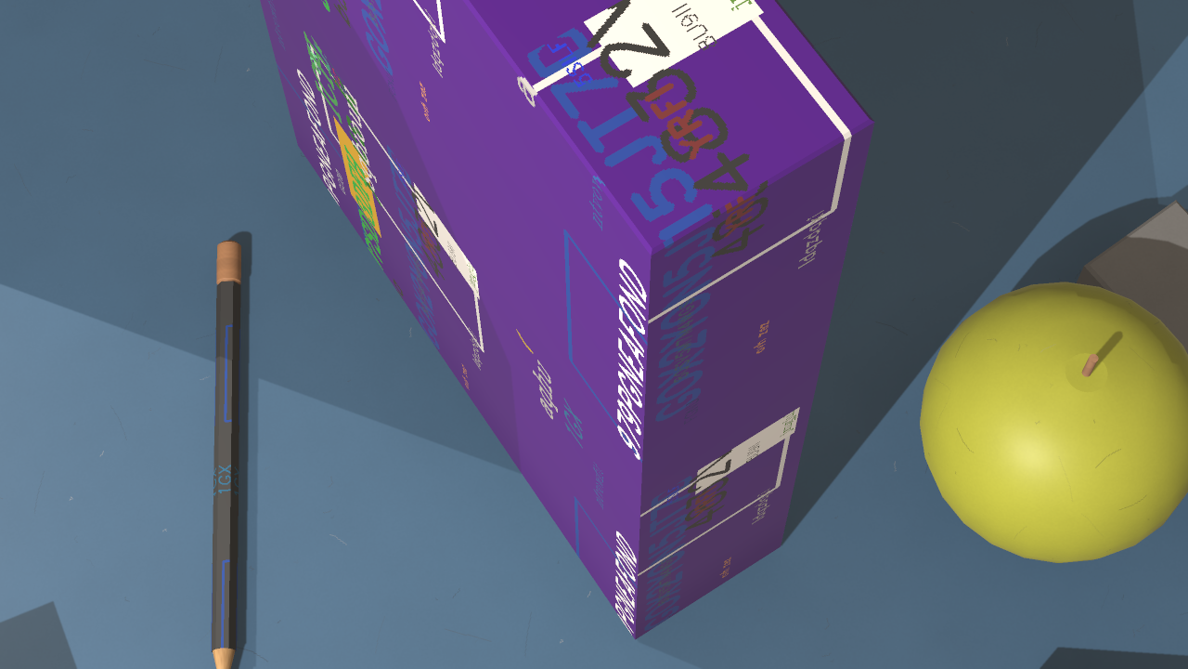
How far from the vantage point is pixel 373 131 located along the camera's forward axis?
61.1 centimetres

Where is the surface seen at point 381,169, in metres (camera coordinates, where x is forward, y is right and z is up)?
(0.629, -0.058, 0.045)

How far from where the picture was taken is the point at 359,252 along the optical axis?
72.3 centimetres

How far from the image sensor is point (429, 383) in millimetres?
705

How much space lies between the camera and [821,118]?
17.42 inches

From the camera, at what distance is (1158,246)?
69.0 cm

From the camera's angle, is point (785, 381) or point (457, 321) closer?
point (785, 381)

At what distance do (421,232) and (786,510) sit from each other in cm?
13.1

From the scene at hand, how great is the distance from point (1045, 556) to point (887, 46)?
0.191m

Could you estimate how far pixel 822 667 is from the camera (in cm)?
66.9

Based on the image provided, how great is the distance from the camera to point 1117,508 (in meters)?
0.628

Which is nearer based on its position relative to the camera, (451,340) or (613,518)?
(613,518)

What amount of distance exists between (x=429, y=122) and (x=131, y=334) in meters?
0.206

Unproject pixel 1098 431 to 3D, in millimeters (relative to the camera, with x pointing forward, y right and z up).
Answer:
(621, 137, -26)

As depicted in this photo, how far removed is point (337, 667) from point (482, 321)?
0.122 m

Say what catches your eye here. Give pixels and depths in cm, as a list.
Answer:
- box (602, 246): 46.0 cm

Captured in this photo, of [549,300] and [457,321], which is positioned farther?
[457,321]

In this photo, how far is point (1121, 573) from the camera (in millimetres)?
680
